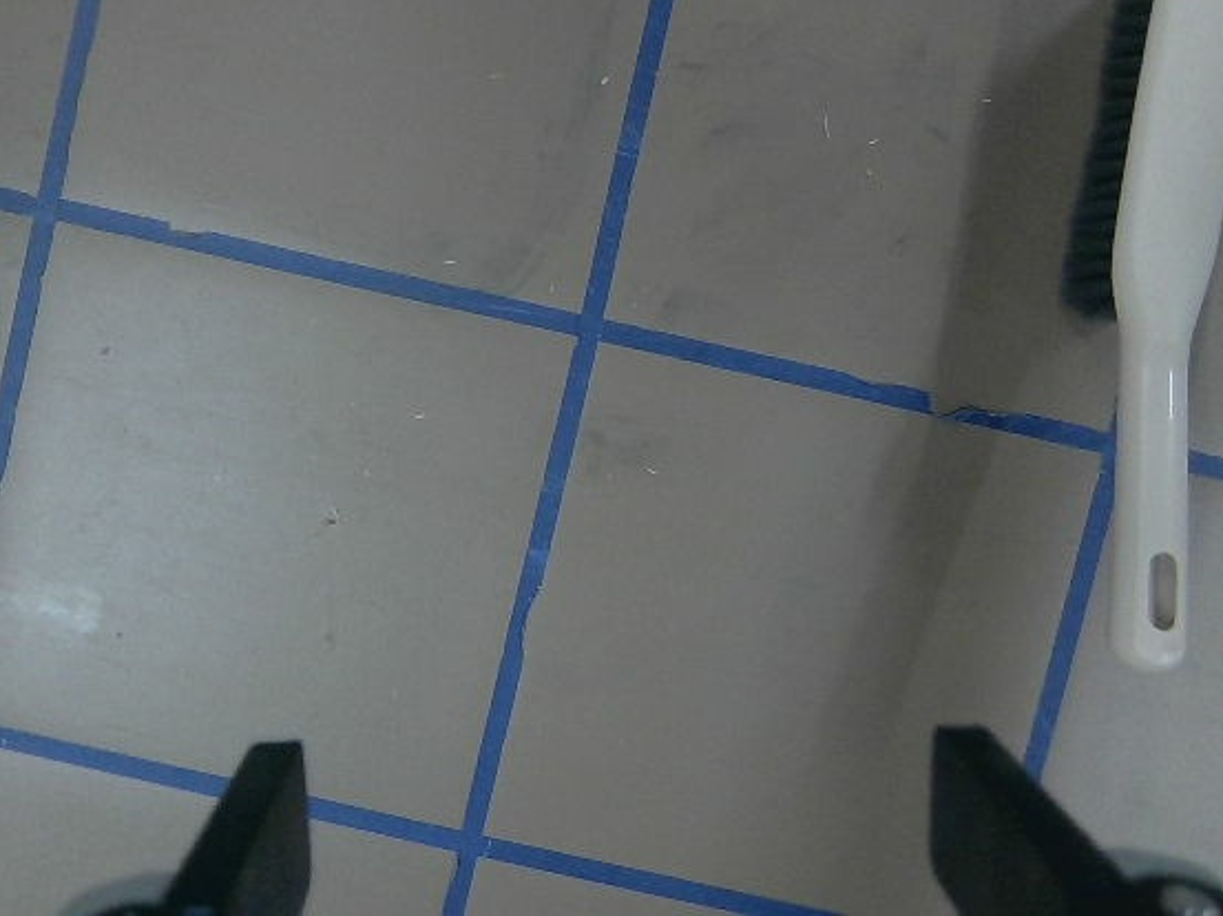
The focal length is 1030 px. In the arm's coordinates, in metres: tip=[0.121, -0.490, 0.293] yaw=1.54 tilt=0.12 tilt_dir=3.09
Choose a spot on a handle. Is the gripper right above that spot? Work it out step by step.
Handle: at (1146, 560)
Spot straight below the gripper: (568, 528)
Offset right in the image ~ 0.207 m
Offset up in the image ~ -0.007 m
Image right, in the arm's axes = (cos(yaw), sin(yaw)) = (cos(1.54), sin(1.54)) = (0.031, 1.000)
Image up, in the arm's axes = (-sin(yaw), cos(yaw)) = (-1.000, 0.031)
Move = offset right * image right + offset up * image up = 0.207 * (0.031, 1.000) + (-0.007) * (-1.000, 0.031) = (0.013, 0.207) m
Goal = tip + move = (0.121, -0.490) + (0.013, 0.207) = (0.134, -0.283) m
Distance to move = sqrt(0.013**2 + 0.207**2) = 0.207 m
Lined up (within 0.02 m)? 0.207 >= 0.02, so no
